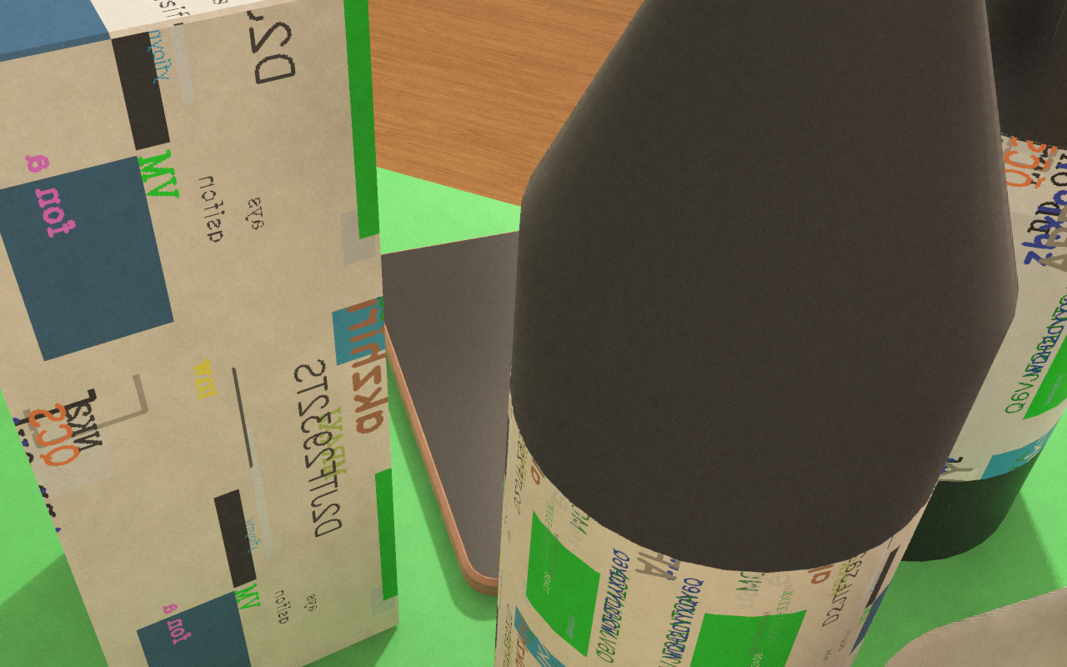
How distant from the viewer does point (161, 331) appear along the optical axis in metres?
0.223

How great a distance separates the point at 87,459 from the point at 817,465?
5.90 inches

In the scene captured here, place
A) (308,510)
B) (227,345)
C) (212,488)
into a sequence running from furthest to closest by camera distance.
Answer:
(308,510)
(212,488)
(227,345)

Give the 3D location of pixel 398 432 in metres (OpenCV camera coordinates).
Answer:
(-0.046, 0.033, 0.389)

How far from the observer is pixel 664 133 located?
147 mm

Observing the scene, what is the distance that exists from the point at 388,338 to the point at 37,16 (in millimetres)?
235

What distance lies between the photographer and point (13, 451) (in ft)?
1.230

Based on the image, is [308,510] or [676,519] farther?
[308,510]

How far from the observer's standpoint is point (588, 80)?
2.032 metres

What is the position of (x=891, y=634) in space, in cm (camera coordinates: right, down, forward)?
(10.6, 8.9, 34.3)

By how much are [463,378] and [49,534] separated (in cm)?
13.9

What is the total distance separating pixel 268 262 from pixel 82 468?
2.31 inches

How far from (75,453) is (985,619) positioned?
171 millimetres

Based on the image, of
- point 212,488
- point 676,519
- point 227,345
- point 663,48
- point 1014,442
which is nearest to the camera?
point 663,48

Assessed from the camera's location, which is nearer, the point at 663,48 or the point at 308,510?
the point at 663,48

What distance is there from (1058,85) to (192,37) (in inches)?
6.97

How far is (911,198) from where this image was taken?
143mm

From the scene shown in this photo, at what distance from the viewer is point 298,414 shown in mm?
257

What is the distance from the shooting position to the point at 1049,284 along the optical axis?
0.282m

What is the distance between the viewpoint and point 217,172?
8.12 inches

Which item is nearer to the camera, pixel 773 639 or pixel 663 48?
pixel 663 48

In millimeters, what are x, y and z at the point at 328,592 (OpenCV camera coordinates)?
(-55, 69, 308)

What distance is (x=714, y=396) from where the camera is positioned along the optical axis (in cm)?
15.2
